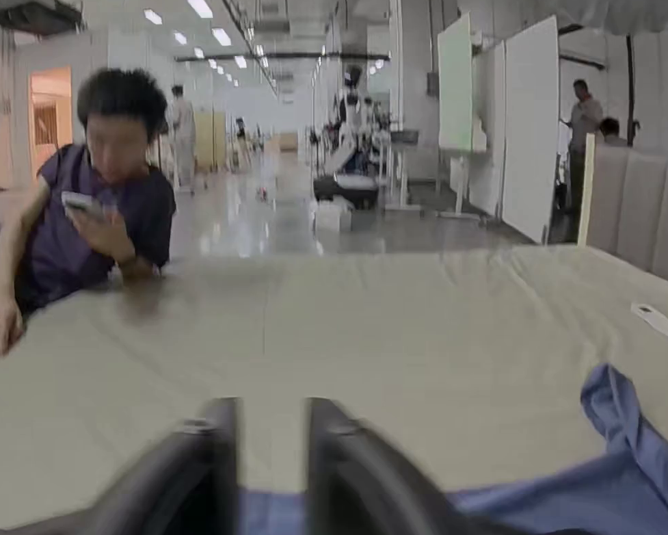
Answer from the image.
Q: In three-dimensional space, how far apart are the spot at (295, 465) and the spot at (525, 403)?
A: About 367 mm.
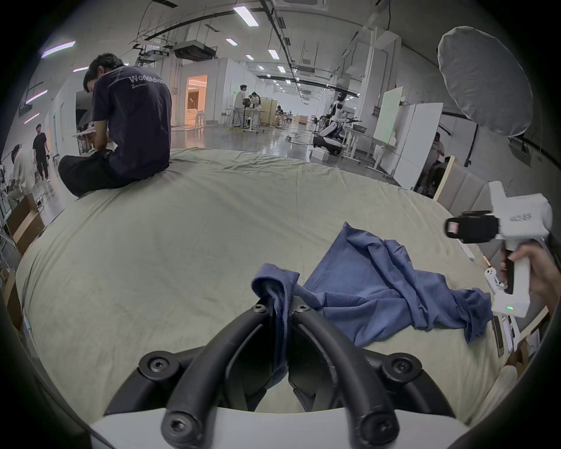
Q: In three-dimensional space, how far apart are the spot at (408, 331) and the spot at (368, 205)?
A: About 444 mm.
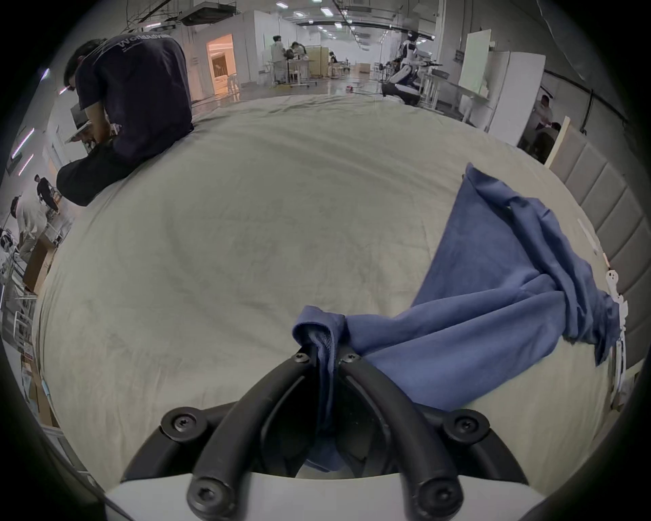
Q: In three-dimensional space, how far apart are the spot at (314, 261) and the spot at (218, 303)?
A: About 101 mm.
